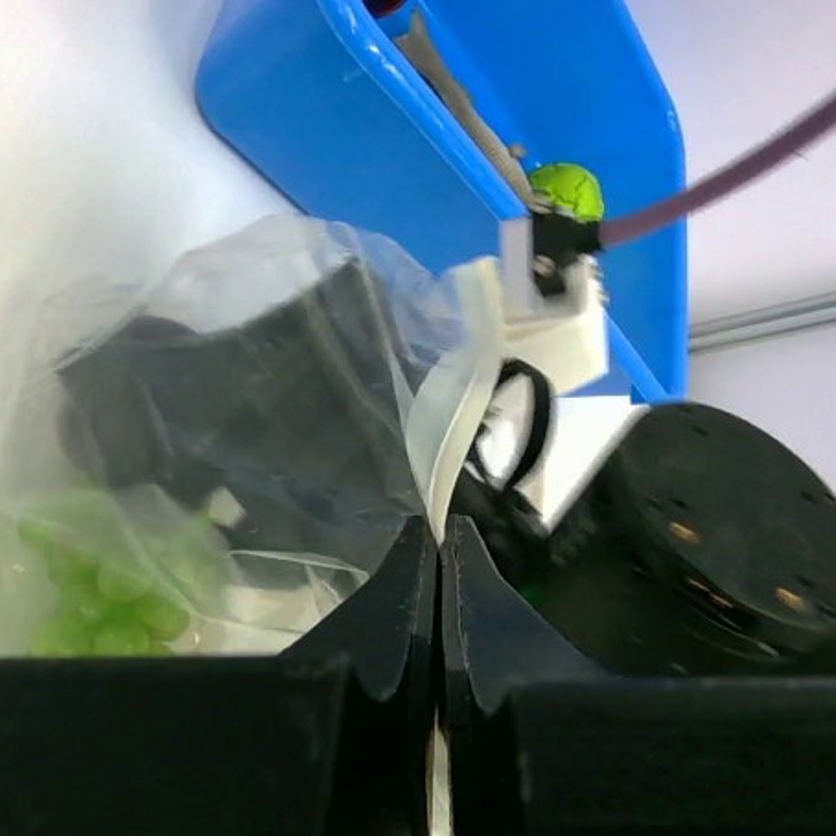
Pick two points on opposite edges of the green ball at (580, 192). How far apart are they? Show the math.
Physical size ≈ 6.4 cm
Edge pixels: (538, 167), (604, 207)
Size in pixels = √((604 − 538)² + (207 − 167)²) = 77 px
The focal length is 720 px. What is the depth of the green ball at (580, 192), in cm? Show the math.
Distance from the camera = focal length × physical size ÷ size in pixels = 720 × 6.4 ÷ 77 = 59.8 cm
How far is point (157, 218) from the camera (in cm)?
33.2
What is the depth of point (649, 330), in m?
0.552
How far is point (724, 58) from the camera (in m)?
0.602
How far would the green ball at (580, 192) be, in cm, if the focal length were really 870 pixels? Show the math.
Distance from the camera = focal length × physical size ÷ size in pixels = 870 × 6.4 ÷ 77 = 72.3 cm
